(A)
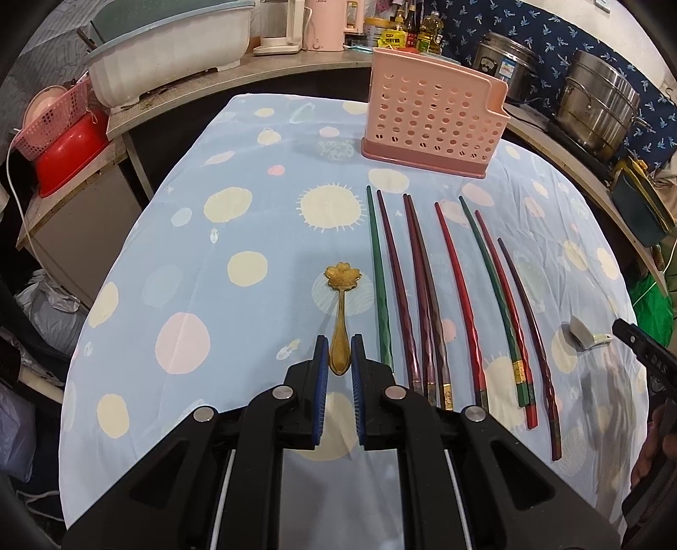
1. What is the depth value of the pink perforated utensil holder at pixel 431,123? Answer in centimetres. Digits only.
26.2
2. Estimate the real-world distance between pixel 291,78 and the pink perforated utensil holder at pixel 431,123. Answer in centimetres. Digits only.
40.8
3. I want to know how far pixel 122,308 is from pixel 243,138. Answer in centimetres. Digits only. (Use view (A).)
27.4
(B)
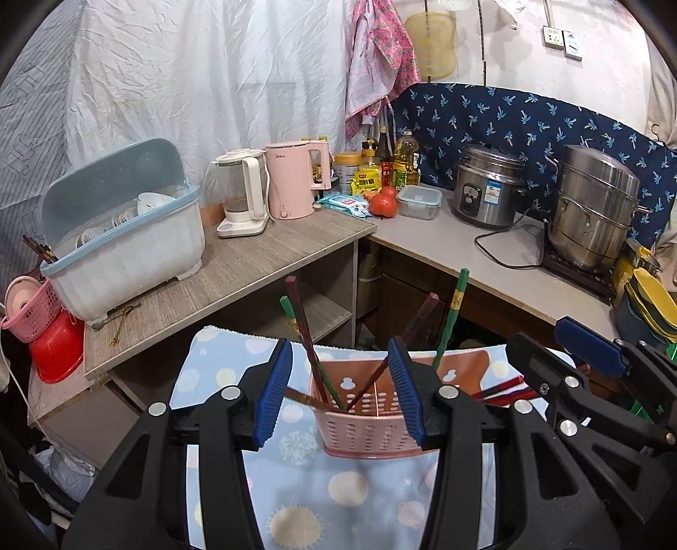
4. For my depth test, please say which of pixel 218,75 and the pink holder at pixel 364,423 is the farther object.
pixel 218,75
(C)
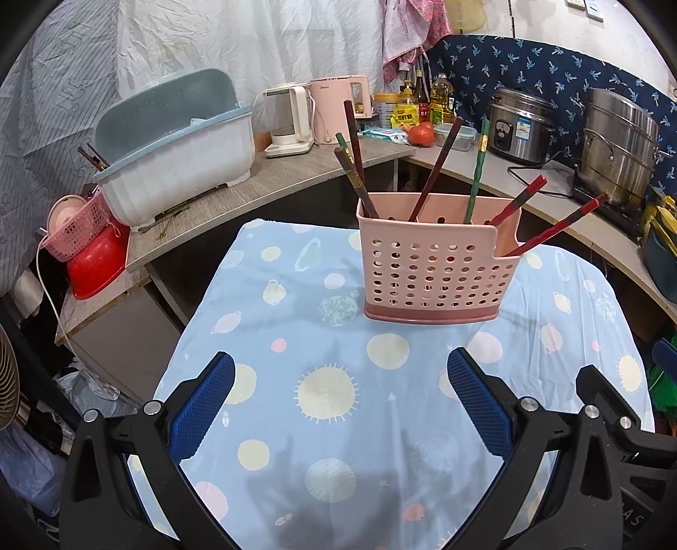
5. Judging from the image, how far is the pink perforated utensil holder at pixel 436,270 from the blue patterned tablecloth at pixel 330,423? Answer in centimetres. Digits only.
19.1
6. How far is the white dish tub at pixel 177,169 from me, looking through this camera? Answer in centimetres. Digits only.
44.6
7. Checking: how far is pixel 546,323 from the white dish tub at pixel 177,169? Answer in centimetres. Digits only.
71.9
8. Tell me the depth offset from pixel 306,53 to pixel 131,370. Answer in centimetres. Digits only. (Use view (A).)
-42.5
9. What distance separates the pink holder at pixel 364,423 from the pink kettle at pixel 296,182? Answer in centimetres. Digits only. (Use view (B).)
67.0
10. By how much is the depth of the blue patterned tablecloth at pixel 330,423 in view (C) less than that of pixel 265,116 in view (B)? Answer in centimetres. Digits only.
51.4
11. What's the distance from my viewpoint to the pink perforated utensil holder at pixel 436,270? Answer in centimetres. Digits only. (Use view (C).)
25.9
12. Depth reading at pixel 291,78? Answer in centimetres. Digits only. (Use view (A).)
47.1
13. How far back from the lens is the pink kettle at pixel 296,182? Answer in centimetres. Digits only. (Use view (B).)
72.1
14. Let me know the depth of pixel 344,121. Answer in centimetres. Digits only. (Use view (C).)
73.1
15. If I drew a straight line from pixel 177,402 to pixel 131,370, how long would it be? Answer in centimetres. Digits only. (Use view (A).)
4.9
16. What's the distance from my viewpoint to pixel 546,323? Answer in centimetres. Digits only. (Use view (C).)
27.6
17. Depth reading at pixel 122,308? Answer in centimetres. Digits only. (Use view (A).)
16.6
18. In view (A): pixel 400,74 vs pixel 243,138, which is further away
pixel 243,138
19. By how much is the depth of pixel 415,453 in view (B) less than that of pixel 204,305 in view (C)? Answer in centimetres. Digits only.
8.8
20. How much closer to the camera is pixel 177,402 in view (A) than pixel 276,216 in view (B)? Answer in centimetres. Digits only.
63.7
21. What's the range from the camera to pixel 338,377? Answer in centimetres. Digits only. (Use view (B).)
26.5
